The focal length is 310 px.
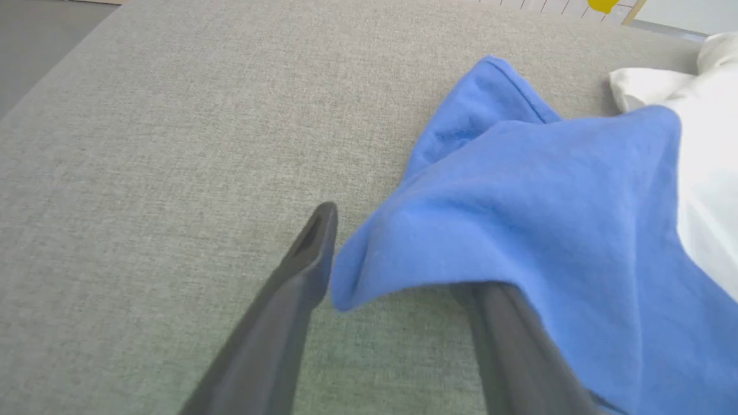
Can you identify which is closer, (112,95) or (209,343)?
(209,343)

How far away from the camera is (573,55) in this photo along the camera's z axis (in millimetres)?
225

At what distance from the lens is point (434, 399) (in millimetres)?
115

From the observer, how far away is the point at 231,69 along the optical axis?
20.2 centimetres

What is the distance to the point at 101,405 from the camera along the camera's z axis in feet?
0.366

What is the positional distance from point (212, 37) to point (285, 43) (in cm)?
5.4

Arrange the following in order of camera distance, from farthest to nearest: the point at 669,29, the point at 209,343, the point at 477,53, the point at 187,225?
the point at 669,29
the point at 477,53
the point at 187,225
the point at 209,343

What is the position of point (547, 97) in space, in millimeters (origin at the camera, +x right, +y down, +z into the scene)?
(114, -70, 194)

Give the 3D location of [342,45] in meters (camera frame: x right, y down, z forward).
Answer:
(-0.019, -0.115, 0.218)

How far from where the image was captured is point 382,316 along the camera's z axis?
0.419 ft

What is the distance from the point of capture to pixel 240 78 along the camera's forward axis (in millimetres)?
198

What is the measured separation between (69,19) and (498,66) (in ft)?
3.899

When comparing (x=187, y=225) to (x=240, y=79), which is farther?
(x=240, y=79)

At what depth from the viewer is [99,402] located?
112 mm

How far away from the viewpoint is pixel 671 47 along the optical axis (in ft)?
0.818

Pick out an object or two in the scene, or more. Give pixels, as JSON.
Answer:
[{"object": "garment", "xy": [542, 227]}]

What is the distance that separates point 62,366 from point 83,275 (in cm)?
3.6

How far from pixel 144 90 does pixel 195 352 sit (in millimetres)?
164
